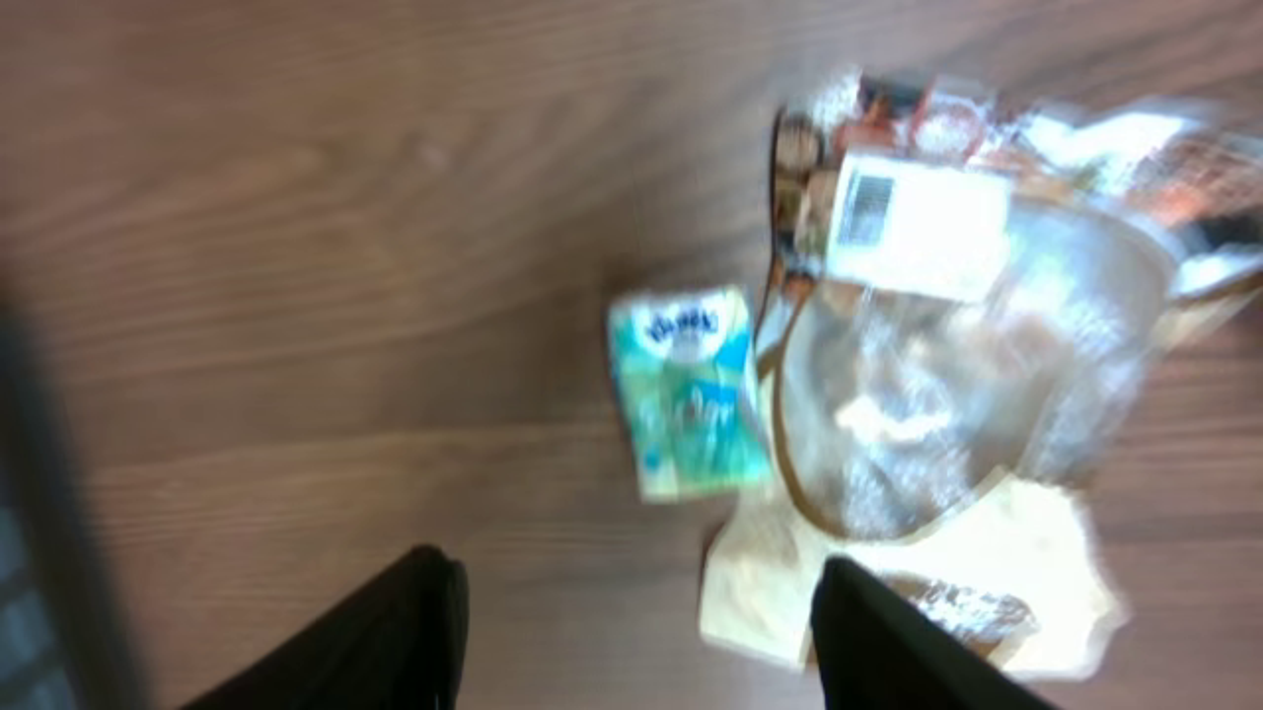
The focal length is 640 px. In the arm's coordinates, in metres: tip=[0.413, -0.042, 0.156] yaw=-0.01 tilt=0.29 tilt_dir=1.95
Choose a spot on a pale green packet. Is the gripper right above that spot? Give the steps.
Pale green packet: at (681, 355)
Where the gripper would land: (674, 380)
Error right in the image ≈ 0.003 m
Error up in the image ≈ 0.009 m
Image right, in the arm's axes = (cos(yaw), sin(yaw)) = (cos(-0.01), sin(-0.01)) = (1.000, -0.010)
Image up, in the arm's axes = (-sin(yaw), cos(yaw)) = (0.010, 1.000)
Move = error right · image right + error up · image up = 0.003 · (1.000, -0.010) + 0.009 · (0.010, 1.000) = (0.003, 0.009) m
Target = tip + move = (0.413, -0.042) + (0.003, 0.009) = (0.416, -0.033) m
Length of the move = √(0.003² + 0.009²) = 0.009 m
Lined up (within 0.02 m)? 0.009 < 0.02, so yes
